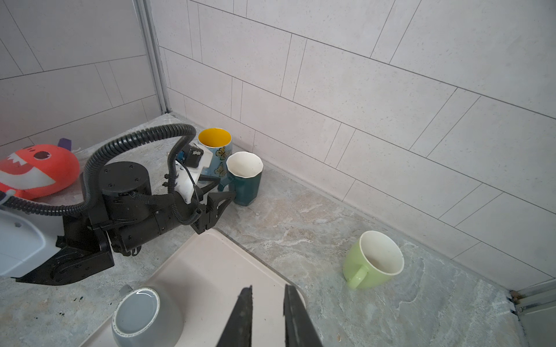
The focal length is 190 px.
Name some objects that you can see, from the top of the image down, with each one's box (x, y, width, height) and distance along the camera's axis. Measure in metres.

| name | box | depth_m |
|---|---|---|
| dark teal mug | [218, 152, 45, 54] | 0.483 |
| beige tray | [81, 229, 206, 118] | 0.382 |
| light green mug | [343, 231, 61, 58] | 0.401 |
| gray mug | [112, 287, 72, 60] | 0.244 |

